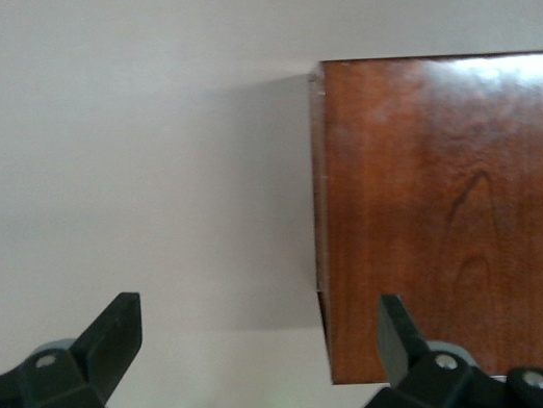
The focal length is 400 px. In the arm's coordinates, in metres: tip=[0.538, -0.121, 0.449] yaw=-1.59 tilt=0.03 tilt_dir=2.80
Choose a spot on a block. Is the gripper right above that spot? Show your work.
Block: pixel (448, 157)
Spot straight below the gripper: (280, 167)
Gap right in the picture ≈ 0.171 m
Gap up in the picture ≈ 0.035 m
Picture right, in the arm's axes = (cos(yaw), sin(yaw)) = (cos(-1.59), sin(-1.59)) = (-0.019, -1.000)
Picture up, in the arm's axes = (-sin(yaw), cos(yaw)) = (1.000, -0.019)
Move = gap right * picture right + gap up * picture up = 0.171 * (-0.019, -1.000) + 0.035 * (1.000, -0.019) = (0.032, -0.172) m
New position = tip + move = (0.538, -0.121) + (0.032, -0.172) = (0.570, -0.293) m
Distance to move = sqrt(0.032^2 + (-0.172)^2) = 0.175 m
Lined up (within 0.02 m)? 0.175 >= 0.02, so no
